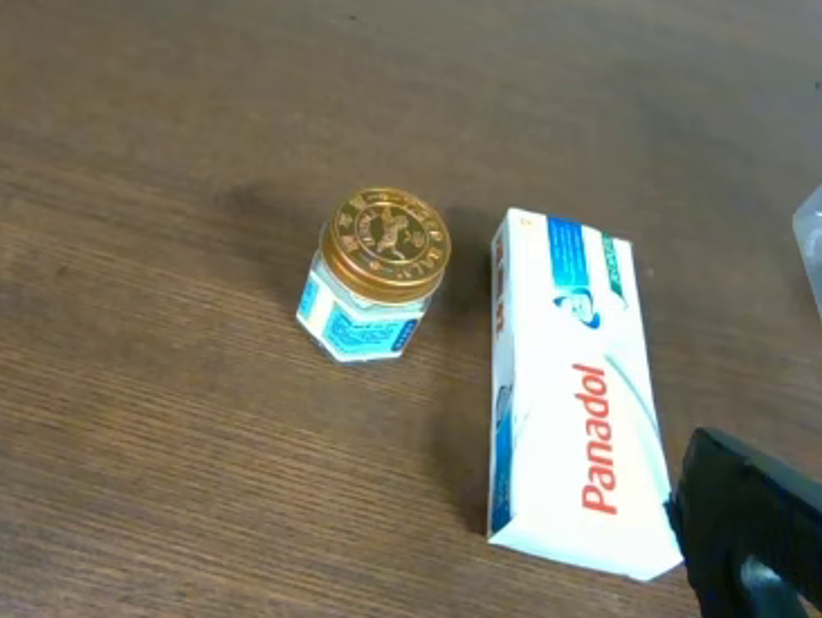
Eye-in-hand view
If a crop mistakenly cut the Panadol box at <578, 457> out of the photo, which half was removed, left or right?
Answer: right
Which way must the camera pan, right or left, for the Panadol box at <578, 457> to arrive at the middle of the frame?
Answer: right
